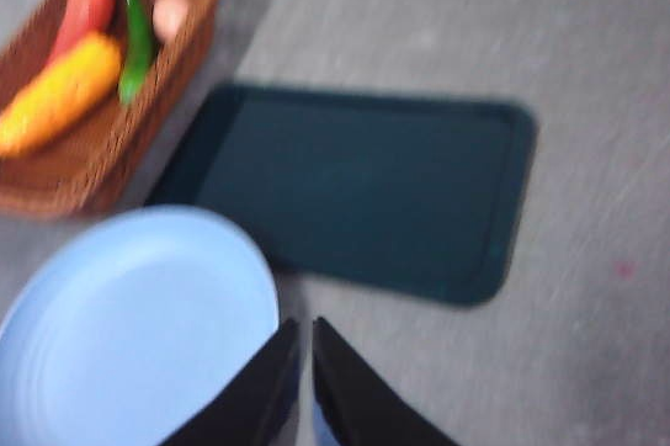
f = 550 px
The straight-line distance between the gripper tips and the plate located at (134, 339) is 27.9 cm.
